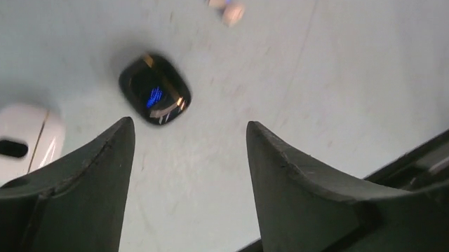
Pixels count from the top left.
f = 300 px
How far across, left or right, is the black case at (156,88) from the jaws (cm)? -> left 2.4 centimeters
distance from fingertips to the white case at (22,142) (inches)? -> roughly 4.4 inches
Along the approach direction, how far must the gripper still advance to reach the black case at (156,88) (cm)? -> roughly 5.8 centimeters
